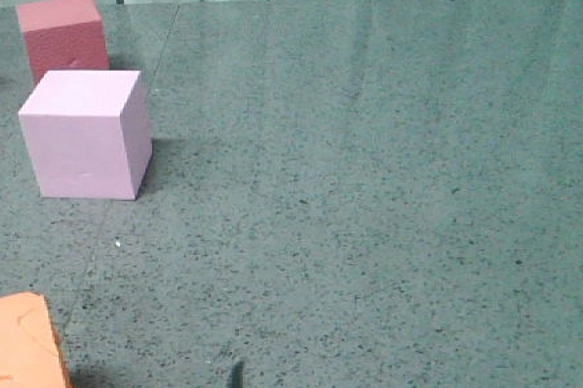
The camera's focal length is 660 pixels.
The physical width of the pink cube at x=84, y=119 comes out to eight centimetres.
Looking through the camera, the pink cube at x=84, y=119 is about thirty-nine centimetres away.
